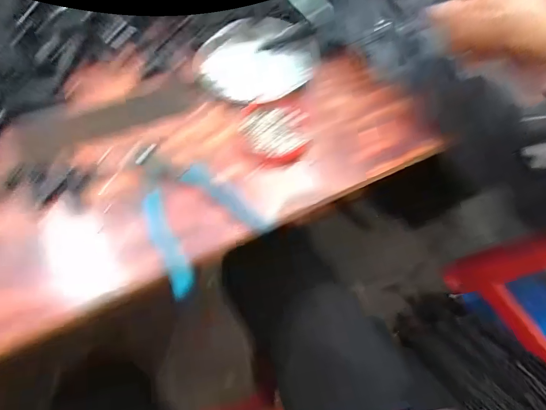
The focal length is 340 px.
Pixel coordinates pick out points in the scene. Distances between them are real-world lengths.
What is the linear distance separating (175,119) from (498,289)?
1.07 meters

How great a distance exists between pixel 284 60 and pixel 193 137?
0.549ft

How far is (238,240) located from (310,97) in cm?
21.0

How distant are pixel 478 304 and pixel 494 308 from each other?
105mm

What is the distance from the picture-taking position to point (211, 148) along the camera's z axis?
1.194 ft

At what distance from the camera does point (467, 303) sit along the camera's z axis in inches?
39.37

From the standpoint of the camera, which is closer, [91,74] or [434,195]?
[91,74]

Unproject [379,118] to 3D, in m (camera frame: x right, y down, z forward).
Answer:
(0.138, -0.114, 0.453)

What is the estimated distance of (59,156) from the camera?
0.34 metres

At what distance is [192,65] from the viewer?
0.42 meters

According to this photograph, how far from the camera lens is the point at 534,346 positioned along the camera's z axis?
0.98 meters

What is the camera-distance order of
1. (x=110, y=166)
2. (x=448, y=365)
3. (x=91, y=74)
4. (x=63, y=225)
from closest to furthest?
(x=63, y=225) < (x=110, y=166) < (x=91, y=74) < (x=448, y=365)

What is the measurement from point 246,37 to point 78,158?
0.26 m

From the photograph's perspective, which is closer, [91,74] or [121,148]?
[121,148]

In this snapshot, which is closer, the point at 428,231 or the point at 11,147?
the point at 11,147

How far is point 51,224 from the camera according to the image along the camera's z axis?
1.012 feet

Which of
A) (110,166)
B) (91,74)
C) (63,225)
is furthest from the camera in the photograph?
(91,74)

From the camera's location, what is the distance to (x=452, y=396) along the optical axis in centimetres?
95.1

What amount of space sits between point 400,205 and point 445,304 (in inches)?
13.71

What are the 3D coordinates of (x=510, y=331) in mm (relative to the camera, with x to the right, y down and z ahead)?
(696, 371, 1031)

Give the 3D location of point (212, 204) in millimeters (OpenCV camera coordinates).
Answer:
(-62, -1, 339)

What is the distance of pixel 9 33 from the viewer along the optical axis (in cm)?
37.7

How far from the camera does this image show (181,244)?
0.31 meters
